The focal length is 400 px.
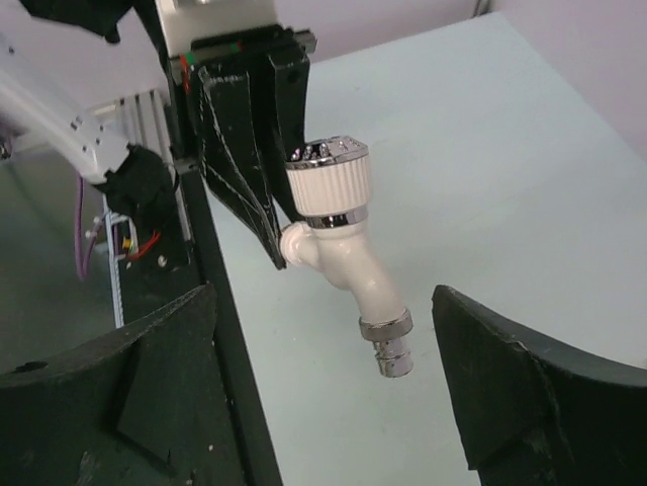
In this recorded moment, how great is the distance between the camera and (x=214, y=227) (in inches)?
24.92

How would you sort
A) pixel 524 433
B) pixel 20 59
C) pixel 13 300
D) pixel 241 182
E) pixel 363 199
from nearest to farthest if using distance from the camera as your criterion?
pixel 524 433, pixel 363 199, pixel 241 182, pixel 20 59, pixel 13 300

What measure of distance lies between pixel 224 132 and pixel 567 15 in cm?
76.7

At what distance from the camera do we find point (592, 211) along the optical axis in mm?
608

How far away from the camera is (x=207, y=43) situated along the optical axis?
19.4 cm

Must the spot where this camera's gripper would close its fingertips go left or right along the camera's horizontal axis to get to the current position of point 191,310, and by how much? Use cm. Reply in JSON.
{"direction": "left", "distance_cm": 4.0}

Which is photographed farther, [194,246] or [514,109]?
[514,109]

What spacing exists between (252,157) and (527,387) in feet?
0.606

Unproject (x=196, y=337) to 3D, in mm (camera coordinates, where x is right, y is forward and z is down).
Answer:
(-41, 123, 29)

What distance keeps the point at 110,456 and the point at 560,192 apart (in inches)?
27.53

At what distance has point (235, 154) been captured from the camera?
219mm

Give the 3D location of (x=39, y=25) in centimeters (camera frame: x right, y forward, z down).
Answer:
(-46.2, 62.8, -35.2)

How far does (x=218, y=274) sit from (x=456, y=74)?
23.00 inches

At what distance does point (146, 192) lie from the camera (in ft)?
1.760

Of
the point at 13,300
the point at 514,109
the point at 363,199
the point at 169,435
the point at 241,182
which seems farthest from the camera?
the point at 514,109

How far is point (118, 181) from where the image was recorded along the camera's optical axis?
0.507m

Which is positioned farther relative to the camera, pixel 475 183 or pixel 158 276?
pixel 475 183

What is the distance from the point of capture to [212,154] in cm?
24.0

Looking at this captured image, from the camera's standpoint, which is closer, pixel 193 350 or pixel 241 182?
pixel 193 350

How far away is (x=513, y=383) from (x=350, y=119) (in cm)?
68.6

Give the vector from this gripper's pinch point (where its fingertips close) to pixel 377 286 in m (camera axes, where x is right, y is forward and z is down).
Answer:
(0.024, 0.031, 0.001)

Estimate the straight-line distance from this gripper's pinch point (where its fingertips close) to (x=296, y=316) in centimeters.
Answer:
42.0

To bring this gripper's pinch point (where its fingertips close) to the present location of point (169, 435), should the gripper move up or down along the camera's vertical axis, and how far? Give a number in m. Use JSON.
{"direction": "down", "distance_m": 0.033}

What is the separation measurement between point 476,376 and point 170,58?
0.196 m

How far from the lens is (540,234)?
23.42 inches

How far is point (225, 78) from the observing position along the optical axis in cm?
18.9

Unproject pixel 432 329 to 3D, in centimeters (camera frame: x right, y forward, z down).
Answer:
(14.2, 53.9, 11.4)
